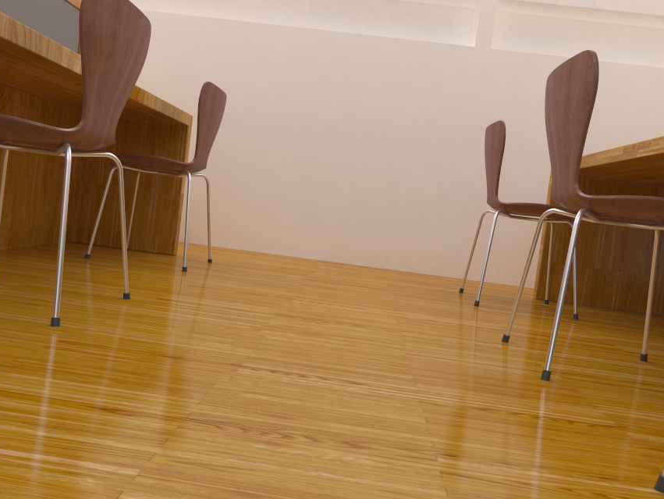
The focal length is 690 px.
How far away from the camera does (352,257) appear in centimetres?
369

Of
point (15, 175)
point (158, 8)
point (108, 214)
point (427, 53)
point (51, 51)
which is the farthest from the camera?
point (158, 8)

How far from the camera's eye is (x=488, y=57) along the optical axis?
359 centimetres

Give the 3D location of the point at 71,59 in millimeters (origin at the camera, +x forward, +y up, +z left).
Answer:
(1732, 480, 660)

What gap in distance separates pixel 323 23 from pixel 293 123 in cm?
64

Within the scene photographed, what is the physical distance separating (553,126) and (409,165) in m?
2.01

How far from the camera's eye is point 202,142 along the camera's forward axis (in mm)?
2570

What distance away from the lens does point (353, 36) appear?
3.62 m

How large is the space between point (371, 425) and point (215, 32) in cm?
309

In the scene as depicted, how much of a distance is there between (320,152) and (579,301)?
4.90ft

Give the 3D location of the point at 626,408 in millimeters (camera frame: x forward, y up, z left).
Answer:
(1288, -291, -540)

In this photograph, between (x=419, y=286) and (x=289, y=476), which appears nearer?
(x=289, y=476)

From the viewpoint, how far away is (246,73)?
12.0ft

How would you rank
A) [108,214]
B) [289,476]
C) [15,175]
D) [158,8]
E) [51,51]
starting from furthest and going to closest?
[158,8]
[108,214]
[15,175]
[51,51]
[289,476]

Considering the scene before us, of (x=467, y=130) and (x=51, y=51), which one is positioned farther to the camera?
(x=467, y=130)

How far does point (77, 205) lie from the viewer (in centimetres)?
297

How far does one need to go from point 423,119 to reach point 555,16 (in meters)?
0.94

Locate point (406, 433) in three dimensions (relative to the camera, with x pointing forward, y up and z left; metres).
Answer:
(0.97, -0.26, -0.10)

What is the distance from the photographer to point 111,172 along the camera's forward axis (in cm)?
250

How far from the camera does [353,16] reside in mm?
3829

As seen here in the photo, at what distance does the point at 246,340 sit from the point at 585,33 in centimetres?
312

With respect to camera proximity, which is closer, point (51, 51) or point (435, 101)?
point (51, 51)

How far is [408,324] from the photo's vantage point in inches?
75.9
